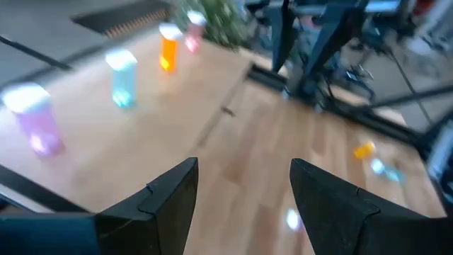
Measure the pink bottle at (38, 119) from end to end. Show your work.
True size ≈ 6.6 cm
Endpoints: (18, 86), (58, 151)
Size in pixels = sqrt((58 - 18)^2 + (151 - 86)^2) = 76 px
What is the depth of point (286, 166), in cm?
48.3
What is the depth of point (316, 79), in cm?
64.5
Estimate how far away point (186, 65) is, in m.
0.383
